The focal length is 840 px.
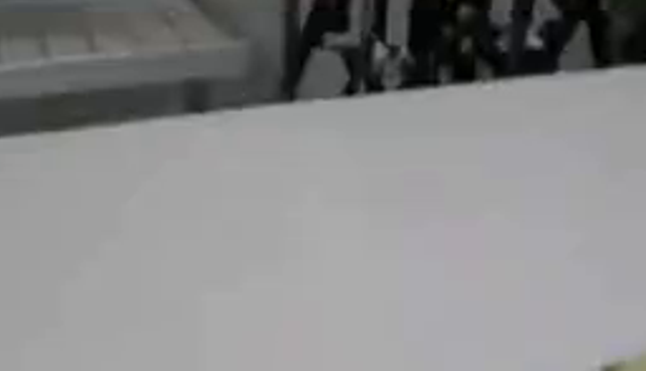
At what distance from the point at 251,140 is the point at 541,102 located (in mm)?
232

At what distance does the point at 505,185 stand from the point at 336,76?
85.6 cm

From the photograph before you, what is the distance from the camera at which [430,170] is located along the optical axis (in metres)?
0.531

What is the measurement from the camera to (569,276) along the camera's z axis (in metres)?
0.414

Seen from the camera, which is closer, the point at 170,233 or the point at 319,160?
the point at 170,233

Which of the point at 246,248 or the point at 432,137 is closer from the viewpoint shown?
the point at 246,248

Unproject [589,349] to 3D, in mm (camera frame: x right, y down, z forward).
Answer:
(108, 68, 354)

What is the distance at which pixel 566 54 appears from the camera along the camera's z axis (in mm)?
1536

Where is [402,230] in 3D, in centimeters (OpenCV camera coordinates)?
(4.0, 2.5, 45.1)

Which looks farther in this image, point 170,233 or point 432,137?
point 432,137

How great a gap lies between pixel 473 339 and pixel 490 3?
1.068m

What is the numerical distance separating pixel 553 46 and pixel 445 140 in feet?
3.235

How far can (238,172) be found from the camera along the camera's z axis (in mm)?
517

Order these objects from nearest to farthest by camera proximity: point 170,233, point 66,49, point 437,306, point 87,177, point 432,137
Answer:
point 437,306, point 170,233, point 87,177, point 432,137, point 66,49

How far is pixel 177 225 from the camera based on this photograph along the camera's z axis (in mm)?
447

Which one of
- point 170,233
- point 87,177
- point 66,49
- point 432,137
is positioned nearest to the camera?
point 170,233

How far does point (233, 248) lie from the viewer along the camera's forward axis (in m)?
0.425

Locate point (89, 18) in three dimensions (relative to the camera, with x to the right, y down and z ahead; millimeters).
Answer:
(-330, -233, 1173)

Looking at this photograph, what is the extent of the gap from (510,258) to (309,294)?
0.355 feet

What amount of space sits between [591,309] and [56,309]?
0.239 m

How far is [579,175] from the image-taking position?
1.736 ft

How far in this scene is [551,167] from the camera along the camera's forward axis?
54.1 cm

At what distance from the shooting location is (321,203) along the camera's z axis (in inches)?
18.96
